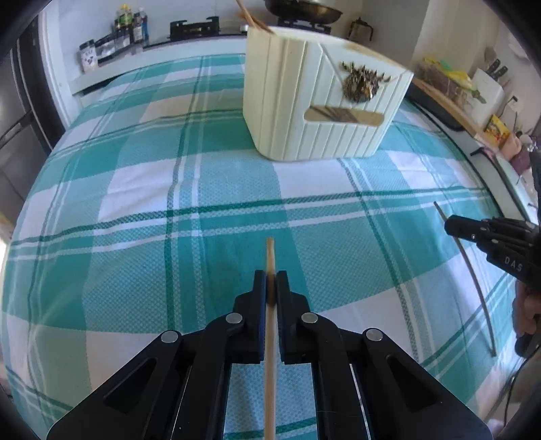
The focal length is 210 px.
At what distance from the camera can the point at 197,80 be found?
1.052 feet

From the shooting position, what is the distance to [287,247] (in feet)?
0.51

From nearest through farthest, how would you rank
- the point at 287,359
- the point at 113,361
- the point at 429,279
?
the point at 287,359 < the point at 113,361 < the point at 429,279

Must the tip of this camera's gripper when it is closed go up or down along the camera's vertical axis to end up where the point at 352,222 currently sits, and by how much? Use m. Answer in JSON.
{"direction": "up", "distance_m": 0.036}

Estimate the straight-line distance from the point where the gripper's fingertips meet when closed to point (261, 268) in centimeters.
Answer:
1.6

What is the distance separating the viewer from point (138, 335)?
4.21 inches

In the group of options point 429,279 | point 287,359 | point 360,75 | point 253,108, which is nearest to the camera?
point 287,359

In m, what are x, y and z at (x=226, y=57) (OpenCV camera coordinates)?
(-0.110, -0.432, 0.409)

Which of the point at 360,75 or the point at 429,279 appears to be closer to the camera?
the point at 360,75

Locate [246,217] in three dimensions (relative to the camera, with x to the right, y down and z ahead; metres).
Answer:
(-0.018, -0.005, 0.166)

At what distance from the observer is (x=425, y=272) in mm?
154

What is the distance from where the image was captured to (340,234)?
0.17 meters

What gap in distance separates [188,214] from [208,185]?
0.110 ft

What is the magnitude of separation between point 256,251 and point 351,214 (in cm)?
9.3

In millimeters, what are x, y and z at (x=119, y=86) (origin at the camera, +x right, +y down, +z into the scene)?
(-360, -333, 324)

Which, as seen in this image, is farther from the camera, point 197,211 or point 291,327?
point 197,211

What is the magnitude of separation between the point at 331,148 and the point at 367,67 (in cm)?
9.7

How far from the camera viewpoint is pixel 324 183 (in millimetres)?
196

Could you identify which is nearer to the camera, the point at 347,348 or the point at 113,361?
the point at 347,348

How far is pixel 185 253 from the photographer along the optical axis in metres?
0.14

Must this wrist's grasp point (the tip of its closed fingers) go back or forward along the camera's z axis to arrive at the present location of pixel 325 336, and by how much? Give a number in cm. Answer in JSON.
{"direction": "back", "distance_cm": 7.0}

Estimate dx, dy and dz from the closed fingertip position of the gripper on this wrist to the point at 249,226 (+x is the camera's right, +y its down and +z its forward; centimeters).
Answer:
(-1.5, -3.3, 3.2)

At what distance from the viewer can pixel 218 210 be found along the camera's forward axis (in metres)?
0.17

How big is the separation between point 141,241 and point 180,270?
44mm

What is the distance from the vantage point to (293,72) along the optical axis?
0.411 ft

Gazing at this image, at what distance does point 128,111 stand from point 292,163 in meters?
0.29

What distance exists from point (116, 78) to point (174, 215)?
1.852 ft
